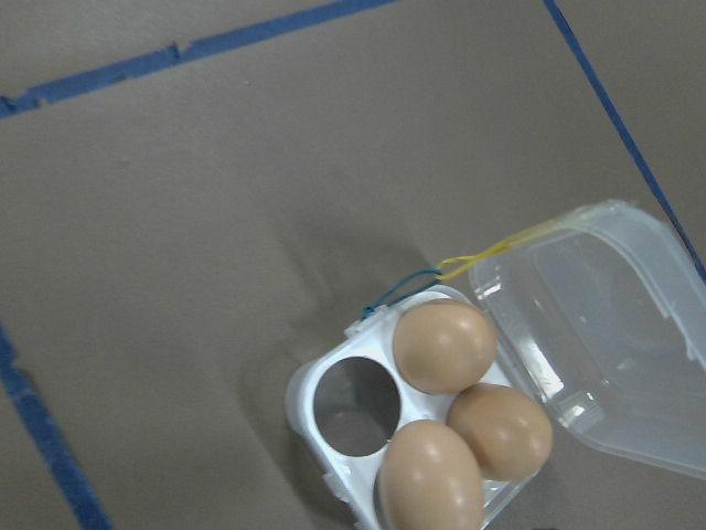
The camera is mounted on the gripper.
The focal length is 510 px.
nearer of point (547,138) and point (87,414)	point (87,414)
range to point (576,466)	0.293 m
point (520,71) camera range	0.345 m
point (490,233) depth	0.309 m
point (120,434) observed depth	0.216 m
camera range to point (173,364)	0.229 m
